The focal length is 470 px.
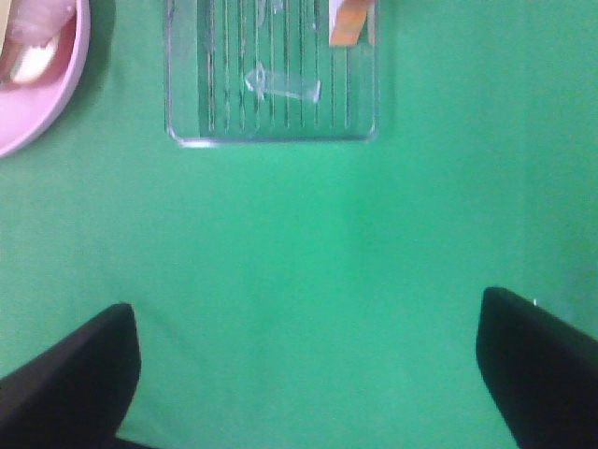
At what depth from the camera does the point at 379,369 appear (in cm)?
33.4

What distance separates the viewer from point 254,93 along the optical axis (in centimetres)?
33.4

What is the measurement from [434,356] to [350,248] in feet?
0.31

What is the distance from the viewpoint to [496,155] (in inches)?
12.79

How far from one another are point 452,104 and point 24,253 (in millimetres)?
327

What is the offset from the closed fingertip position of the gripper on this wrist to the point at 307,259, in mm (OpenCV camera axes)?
(6, 5, 214)

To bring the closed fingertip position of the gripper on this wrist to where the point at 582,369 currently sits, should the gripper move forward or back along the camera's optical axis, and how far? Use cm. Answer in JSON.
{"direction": "back", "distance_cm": 4.0}

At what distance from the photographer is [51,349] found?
0.09m

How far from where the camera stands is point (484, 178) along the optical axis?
326mm

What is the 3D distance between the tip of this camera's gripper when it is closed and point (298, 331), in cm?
22.4

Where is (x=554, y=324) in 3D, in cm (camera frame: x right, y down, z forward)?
(5.3, 2.4, 9.7)

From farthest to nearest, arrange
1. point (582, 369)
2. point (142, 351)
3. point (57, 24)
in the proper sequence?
point (142, 351)
point (57, 24)
point (582, 369)

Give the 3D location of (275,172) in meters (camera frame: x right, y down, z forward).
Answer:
(-0.017, -0.026, 0.335)

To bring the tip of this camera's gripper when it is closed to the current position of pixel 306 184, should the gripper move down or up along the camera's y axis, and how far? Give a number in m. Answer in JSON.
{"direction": "up", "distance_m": 0.048}

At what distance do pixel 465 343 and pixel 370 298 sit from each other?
73mm

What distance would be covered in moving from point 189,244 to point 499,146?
0.752 feet

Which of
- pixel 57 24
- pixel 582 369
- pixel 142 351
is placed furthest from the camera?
pixel 142 351

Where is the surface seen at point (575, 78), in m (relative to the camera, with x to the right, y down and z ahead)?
(0.187, -0.088, 0.321)

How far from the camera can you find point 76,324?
0.35 meters

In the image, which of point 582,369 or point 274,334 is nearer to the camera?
point 582,369

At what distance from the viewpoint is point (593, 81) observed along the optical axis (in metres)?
0.32

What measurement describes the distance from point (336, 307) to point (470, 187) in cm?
12.6

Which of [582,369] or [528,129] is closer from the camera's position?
[582,369]

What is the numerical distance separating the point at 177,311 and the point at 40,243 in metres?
0.11

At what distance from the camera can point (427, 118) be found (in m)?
0.33

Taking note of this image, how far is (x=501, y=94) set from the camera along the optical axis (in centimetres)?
32.4
